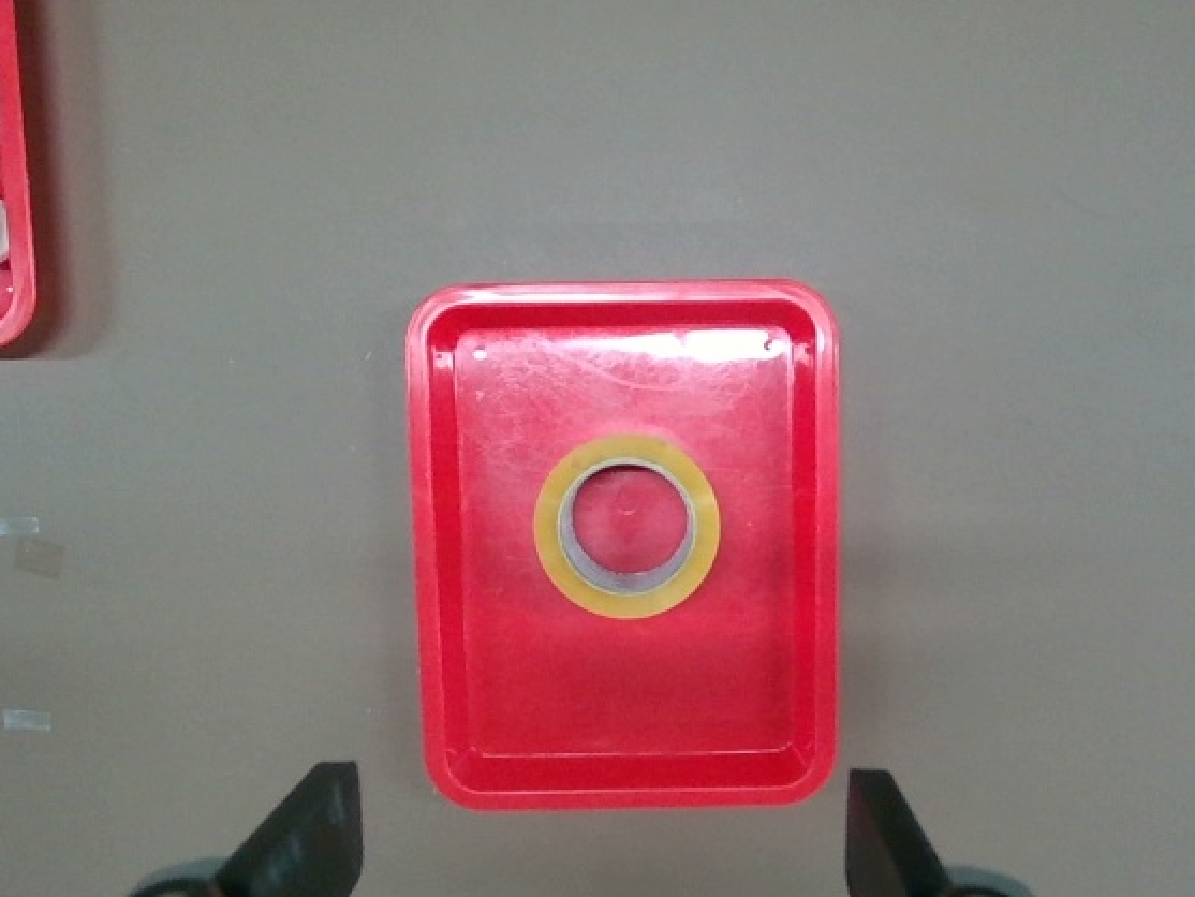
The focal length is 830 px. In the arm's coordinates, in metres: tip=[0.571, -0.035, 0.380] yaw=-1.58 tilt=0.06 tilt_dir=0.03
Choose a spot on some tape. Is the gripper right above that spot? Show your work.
Tape: at (614, 595)
Spot straight below the gripper: (645, 543)
Offset right in the image ≈ -0.018 m
Offset up in the image ≈ -0.024 m
Image right, in the arm's axes = (cos(yaw), sin(yaw)) = (cos(-1.58), sin(-1.58)) = (-0.009, -1.000)
Image up, in the arm's axes = (-sin(yaw), cos(yaw)) = (1.000, -0.009)
Move = offset right · image right + offset up · image up = -0.018 · (-0.009, -1.000) + (-0.024) · (1.000, -0.009) = (-0.024, 0.018) m
New position = tip + move = (0.571, -0.035) + (-0.024, 0.018) = (0.547, -0.017) m
Length of the move = √((-0.024)² + 0.018²) = 0.030 m
Lined up (within 0.02 m)? 0.030 ≥ 0.02, so no
